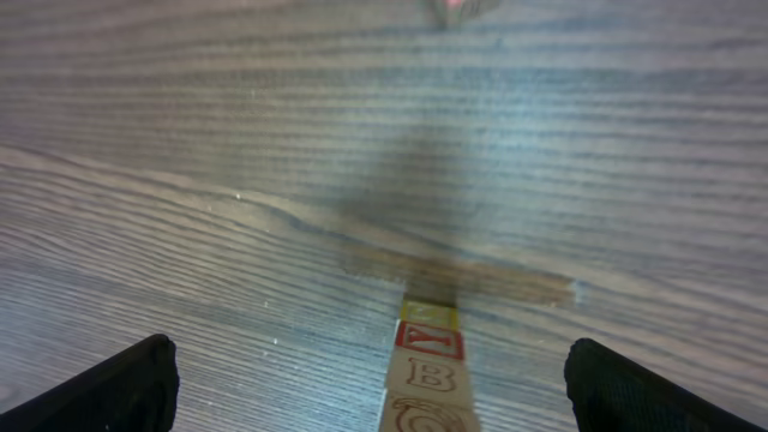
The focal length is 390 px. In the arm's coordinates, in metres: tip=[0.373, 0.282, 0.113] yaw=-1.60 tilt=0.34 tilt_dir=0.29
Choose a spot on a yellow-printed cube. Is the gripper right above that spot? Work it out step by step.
Yellow-printed cube: at (420, 312)
Where the gripper would land: (405, 254)
Offset right in the picture ~ 0.009 m
Offset up in the picture ~ -0.027 m
Picture right, in the arm's axes = (cos(yaw), sin(yaw)) = (cos(-1.60), sin(-1.60)) = (-0.029, -1.000)
Picture up, in the arm's axes = (-sin(yaw), cos(yaw)) = (1.000, -0.029)
Move = offset right * picture right + offset up * picture up = 0.009 * (-0.029, -1.000) + (-0.027) * (1.000, -0.029) = (-0.027, -0.008) m
New position = tip + move = (0.373, 0.282) + (-0.027, -0.008) = (0.346, 0.274) m
Length of the move = sqrt((-0.027)**2 + (-0.008)**2) = 0.028 m
Lined up (within 0.02 m)? 0.028 >= 0.02, so no
